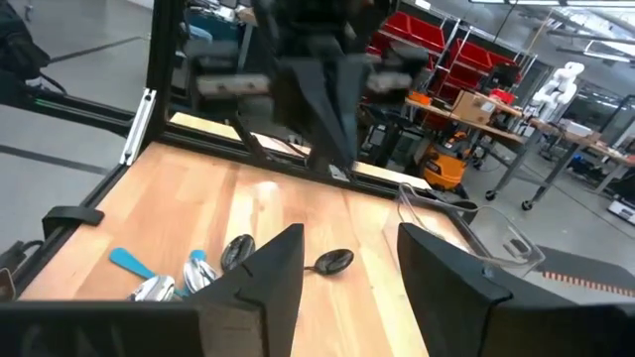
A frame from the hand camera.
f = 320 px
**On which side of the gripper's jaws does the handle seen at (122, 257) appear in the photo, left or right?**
Left.

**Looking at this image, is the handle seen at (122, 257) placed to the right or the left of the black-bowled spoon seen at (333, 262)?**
Left.

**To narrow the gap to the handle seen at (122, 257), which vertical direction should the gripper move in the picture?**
Down.

